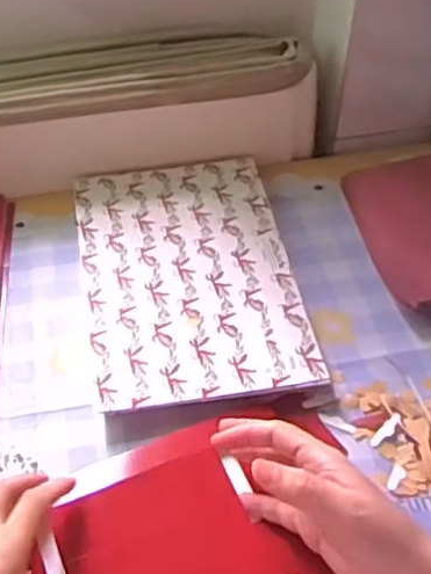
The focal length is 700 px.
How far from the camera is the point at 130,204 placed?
0.653 meters

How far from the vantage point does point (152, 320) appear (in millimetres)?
566

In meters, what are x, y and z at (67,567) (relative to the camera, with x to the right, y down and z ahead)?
(-0.095, 0.178, 0.449)

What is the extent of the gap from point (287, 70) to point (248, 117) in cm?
6.1

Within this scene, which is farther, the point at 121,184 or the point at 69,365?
the point at 121,184

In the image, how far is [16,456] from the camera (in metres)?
0.509

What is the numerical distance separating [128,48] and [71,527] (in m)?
0.449

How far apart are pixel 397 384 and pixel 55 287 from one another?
0.966 ft

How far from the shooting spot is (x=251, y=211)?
0.645 m

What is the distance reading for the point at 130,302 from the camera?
57.7 centimetres

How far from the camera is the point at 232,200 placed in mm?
655

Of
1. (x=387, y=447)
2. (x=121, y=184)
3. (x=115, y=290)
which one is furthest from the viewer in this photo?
(x=121, y=184)

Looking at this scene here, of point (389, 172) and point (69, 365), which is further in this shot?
point (389, 172)

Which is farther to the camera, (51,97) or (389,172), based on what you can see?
(389,172)

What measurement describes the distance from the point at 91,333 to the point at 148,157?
20.9 cm

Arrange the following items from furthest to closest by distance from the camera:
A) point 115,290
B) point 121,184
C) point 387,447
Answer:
point 121,184, point 115,290, point 387,447

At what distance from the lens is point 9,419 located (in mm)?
528

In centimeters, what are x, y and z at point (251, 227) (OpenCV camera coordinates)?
(3.0, -5.4, 63.3)

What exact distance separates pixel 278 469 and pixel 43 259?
33.5 centimetres

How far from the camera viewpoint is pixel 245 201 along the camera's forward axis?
2.145ft

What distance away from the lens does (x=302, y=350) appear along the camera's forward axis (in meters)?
0.550

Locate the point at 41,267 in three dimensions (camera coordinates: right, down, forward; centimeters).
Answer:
(-16.1, -1.9, 63.0)

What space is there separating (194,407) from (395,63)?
1.212 feet
